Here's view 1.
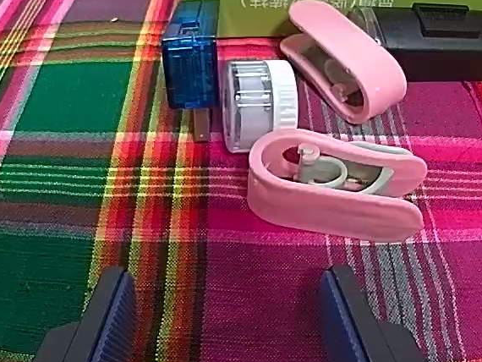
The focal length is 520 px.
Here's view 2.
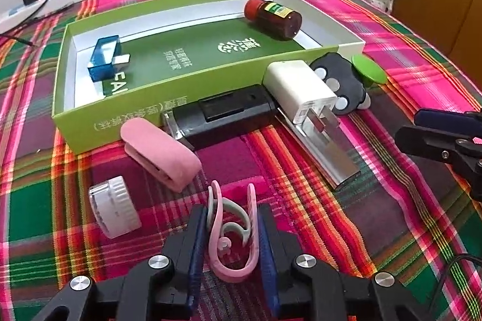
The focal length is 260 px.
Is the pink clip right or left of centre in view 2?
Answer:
left
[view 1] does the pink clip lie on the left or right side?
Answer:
right
